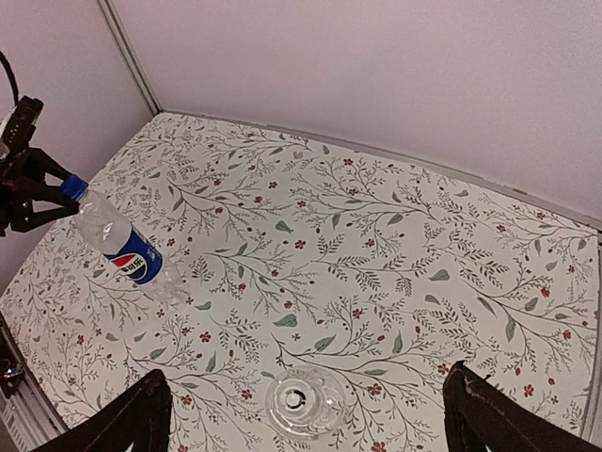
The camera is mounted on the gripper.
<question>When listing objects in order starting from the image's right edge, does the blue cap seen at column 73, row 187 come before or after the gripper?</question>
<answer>after</answer>
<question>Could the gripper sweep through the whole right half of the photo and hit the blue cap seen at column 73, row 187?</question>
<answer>no</answer>
